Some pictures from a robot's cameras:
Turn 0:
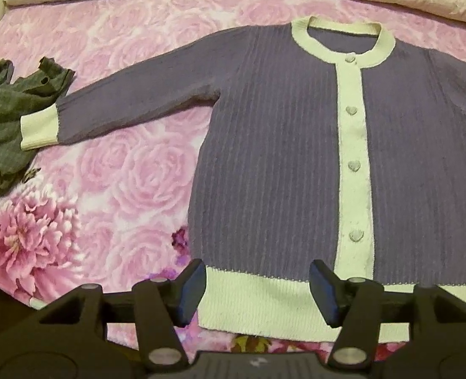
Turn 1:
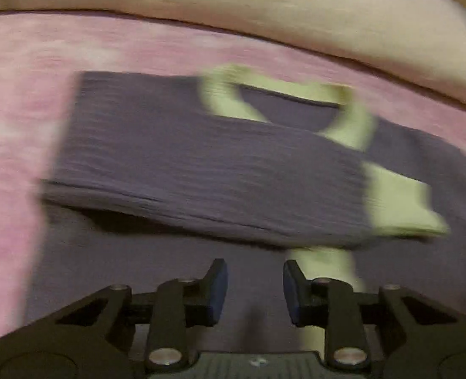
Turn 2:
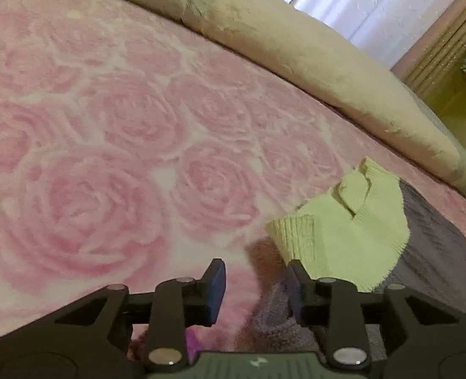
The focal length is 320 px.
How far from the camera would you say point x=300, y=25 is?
65.1 cm

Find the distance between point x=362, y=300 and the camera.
8.6 cm

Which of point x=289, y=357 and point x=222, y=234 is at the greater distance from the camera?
point x=222, y=234

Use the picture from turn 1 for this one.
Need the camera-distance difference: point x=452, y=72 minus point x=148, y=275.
19.8 cm

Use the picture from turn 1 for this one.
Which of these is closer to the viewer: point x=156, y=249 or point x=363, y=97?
point x=156, y=249

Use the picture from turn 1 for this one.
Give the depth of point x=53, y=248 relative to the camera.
20.9 cm

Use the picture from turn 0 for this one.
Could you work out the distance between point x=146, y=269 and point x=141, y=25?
52.2 cm

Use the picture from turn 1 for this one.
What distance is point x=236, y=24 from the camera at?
41.1 cm

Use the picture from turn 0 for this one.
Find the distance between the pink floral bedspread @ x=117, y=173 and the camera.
47.1 cm

